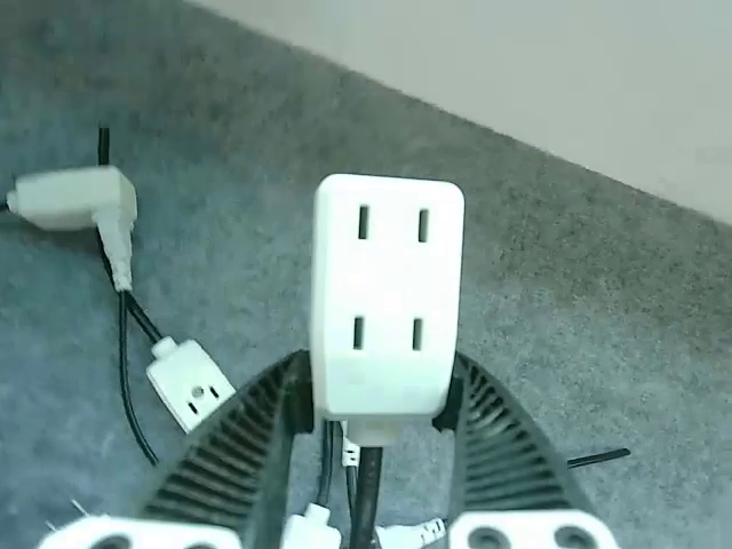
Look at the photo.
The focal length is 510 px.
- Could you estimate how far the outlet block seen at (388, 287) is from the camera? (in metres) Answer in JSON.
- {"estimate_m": 0.111}
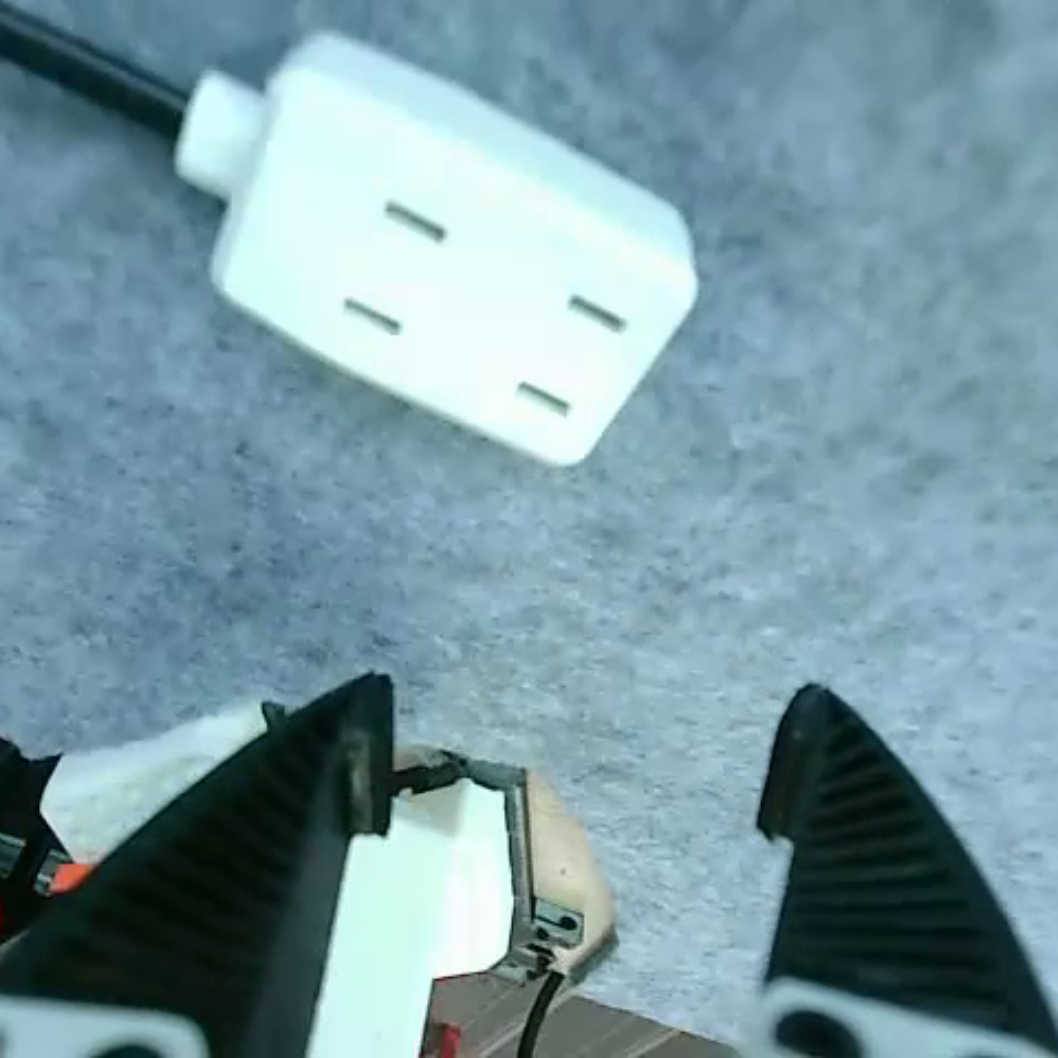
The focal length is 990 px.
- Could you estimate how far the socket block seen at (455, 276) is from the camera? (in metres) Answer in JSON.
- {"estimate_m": 0.104}
